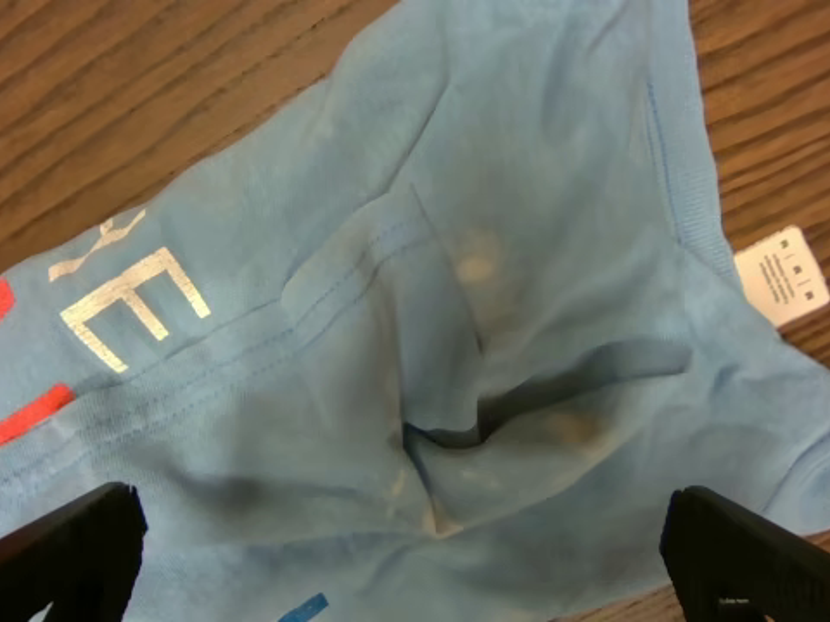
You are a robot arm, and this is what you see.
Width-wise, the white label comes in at 0.023m.
